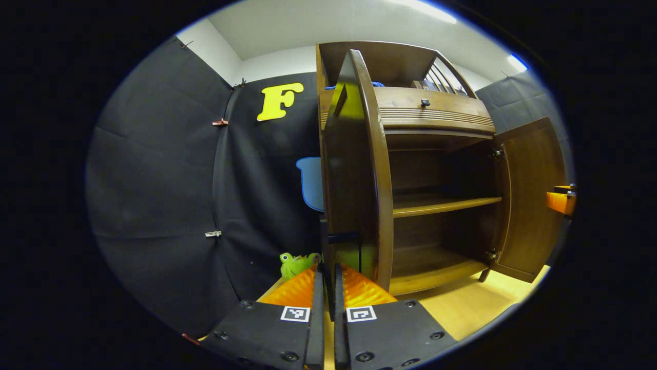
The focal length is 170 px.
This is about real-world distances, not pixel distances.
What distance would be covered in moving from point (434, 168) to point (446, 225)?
34.3 centimetres

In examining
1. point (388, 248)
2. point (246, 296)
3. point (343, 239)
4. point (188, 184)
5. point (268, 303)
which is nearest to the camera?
point (268, 303)

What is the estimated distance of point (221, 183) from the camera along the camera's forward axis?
2.660ft

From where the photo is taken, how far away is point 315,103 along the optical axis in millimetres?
887

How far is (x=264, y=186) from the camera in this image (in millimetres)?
877

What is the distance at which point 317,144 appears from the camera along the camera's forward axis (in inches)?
34.81

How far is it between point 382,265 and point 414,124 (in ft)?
1.326

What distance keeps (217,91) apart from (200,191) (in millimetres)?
753

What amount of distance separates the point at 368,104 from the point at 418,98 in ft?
1.292

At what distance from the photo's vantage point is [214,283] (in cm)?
60.4

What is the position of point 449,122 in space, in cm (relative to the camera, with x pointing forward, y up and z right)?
(33.8, 21.1, 34.6)

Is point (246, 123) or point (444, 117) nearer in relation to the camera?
point (444, 117)

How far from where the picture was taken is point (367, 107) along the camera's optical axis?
118 millimetres

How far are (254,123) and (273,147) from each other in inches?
9.40

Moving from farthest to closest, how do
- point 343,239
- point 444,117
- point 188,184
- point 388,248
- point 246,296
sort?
point 246,296 > point 188,184 > point 444,117 > point 343,239 > point 388,248

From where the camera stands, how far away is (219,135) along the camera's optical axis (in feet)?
2.694

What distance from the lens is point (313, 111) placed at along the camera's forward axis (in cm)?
88.4

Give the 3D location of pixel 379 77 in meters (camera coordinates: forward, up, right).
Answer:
(0.718, 0.727, 0.301)

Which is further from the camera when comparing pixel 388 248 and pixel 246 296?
pixel 246 296

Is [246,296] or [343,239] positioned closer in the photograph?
[343,239]

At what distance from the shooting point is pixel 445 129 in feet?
1.154

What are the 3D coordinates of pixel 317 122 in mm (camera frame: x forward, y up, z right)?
(883, 426, -57)

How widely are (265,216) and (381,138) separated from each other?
0.890 metres
